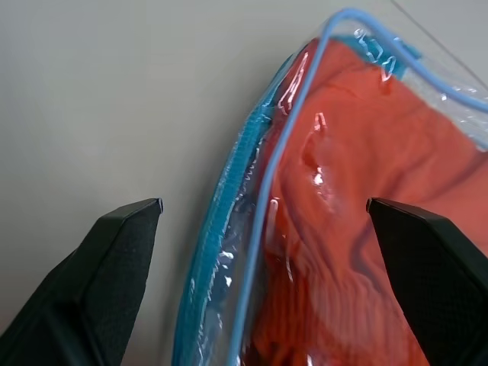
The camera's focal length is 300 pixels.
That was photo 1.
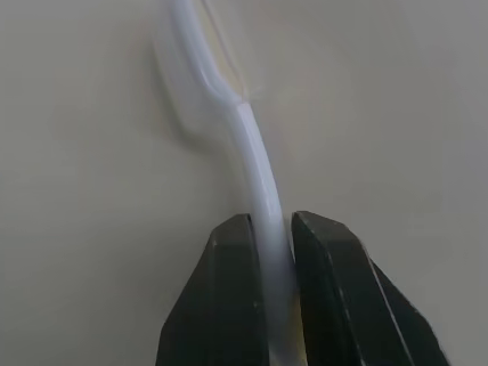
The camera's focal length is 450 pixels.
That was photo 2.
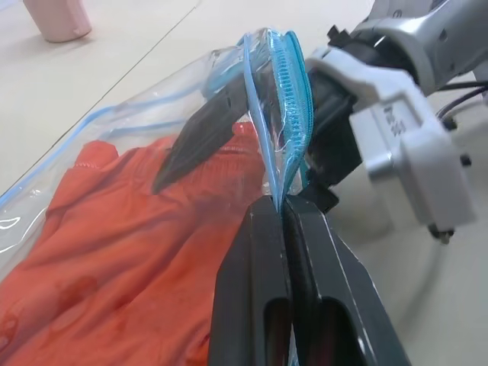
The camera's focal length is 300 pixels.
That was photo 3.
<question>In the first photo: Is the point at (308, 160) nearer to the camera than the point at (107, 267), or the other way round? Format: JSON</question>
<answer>{"answer": "point at (107, 267)"}</answer>
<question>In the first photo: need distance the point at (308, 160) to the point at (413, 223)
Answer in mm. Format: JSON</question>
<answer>{"answer_mm": 54}</answer>
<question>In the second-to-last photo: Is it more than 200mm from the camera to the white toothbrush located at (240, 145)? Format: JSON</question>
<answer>{"answer": false}</answer>
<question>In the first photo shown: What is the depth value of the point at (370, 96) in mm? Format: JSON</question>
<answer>{"answer_mm": 153}</answer>
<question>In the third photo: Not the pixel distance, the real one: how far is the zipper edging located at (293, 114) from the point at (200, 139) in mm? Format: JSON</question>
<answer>{"answer_mm": 53}</answer>
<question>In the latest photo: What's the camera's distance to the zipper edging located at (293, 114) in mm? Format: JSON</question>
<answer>{"answer_mm": 102}</answer>
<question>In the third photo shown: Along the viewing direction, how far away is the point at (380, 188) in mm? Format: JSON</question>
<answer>{"answer_mm": 103}</answer>
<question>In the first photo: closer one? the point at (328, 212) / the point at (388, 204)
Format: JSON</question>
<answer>{"answer": "point at (388, 204)"}</answer>
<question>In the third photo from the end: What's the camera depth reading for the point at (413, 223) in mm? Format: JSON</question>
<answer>{"answer_mm": 77}</answer>
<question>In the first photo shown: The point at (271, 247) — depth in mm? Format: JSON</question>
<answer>{"answer_mm": 108}</answer>
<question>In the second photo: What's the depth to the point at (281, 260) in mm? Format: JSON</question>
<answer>{"answer_mm": 87}</answer>
